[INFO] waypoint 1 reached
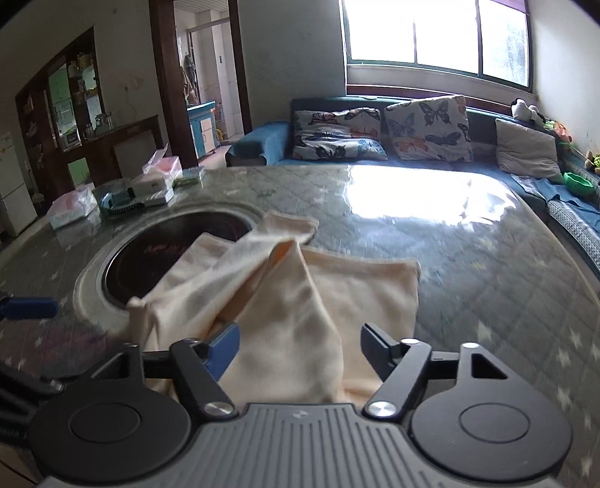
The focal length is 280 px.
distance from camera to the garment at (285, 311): 23cm
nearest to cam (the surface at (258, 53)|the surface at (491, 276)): the surface at (491, 276)
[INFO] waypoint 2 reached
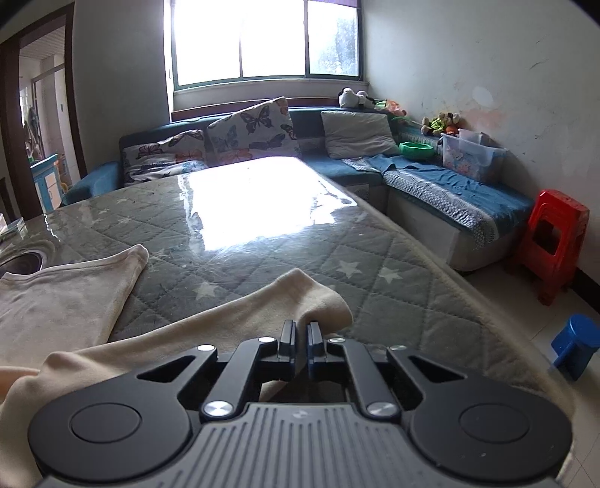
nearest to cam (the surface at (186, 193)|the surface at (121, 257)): the surface at (121, 257)
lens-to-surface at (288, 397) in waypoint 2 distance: 13cm
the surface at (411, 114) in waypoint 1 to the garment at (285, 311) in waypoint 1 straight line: 192cm
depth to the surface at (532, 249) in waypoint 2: 113cm
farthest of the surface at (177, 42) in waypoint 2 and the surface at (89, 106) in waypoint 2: the surface at (177, 42) in waypoint 2
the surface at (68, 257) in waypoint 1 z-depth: 40cm
